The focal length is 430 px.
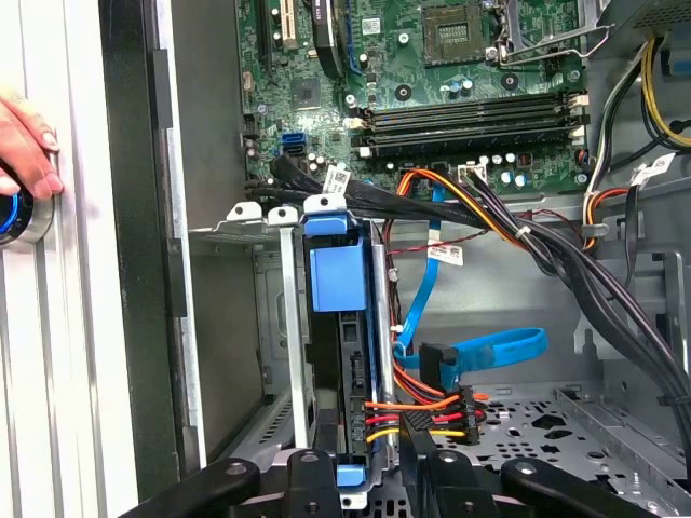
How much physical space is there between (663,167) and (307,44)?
244mm

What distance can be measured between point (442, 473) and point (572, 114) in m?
0.269

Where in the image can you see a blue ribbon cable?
(486, 350)

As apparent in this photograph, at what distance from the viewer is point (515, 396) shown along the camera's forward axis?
32.0 centimetres

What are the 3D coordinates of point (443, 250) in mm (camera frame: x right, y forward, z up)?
(62, 266, 8)

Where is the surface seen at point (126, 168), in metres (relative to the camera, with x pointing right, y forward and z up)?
(-0.085, 0.168, 0.037)

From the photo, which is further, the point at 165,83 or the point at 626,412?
the point at 626,412

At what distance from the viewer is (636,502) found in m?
0.185

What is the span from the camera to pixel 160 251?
0.548 ft

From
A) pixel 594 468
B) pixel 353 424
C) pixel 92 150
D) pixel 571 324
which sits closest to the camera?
pixel 353 424

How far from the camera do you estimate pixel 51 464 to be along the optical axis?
1.200 feet

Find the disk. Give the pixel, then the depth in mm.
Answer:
(343, 325), 181 mm

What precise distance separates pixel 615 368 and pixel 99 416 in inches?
15.88

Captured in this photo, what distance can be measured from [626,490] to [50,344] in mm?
420

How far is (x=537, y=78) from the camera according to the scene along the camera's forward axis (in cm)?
30.1

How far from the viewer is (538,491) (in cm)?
10.1

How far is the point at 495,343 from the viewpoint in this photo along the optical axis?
0.207 meters

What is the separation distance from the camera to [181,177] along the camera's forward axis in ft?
0.566

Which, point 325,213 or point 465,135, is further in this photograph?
point 465,135
